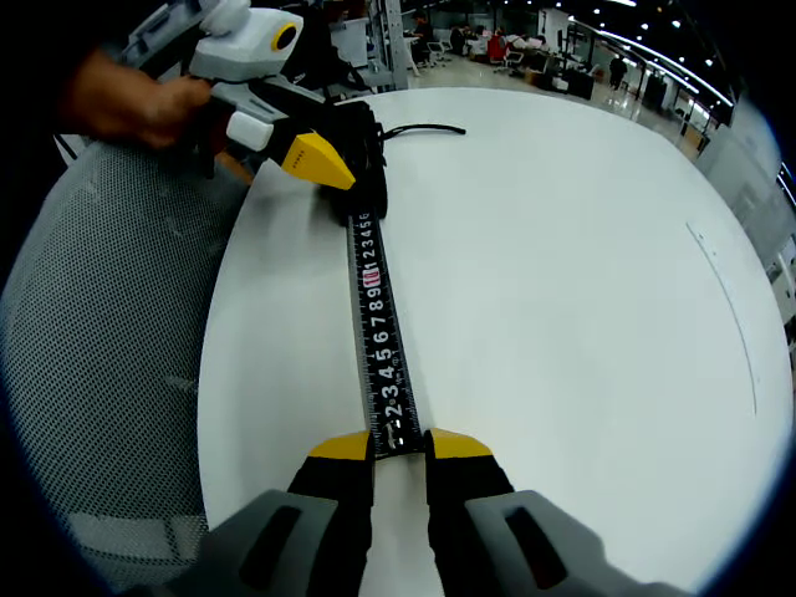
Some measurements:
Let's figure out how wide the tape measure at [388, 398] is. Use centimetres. 2.3 cm
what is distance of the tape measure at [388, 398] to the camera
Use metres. 0.121 m
